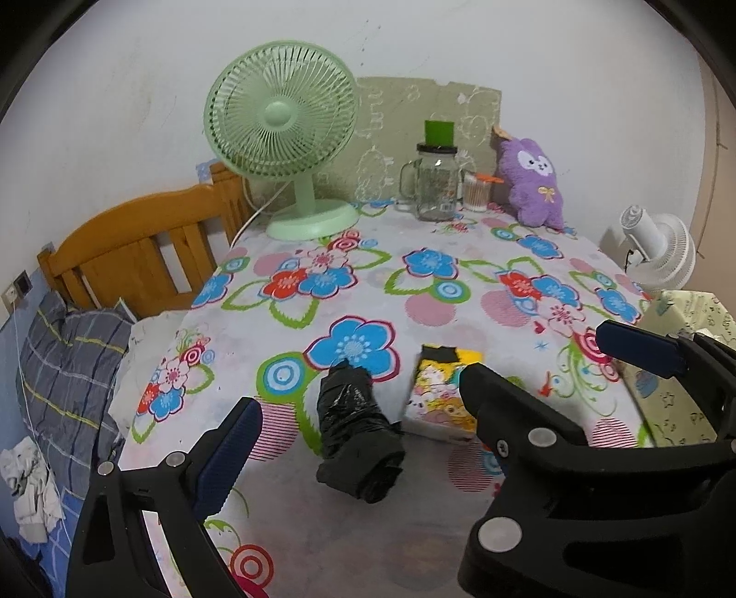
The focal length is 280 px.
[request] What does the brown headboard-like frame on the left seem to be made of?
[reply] Wood
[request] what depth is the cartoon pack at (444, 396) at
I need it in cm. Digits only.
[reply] 18.6
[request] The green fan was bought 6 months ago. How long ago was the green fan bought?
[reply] 6 months ago
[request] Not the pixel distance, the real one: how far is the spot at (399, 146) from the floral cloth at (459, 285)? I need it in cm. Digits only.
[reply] 37.7
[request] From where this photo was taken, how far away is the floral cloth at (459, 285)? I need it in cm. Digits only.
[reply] 32.8
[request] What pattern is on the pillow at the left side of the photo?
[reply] It has a plaid pattern of light lines on dark grey.
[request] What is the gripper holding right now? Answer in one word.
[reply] Nothing
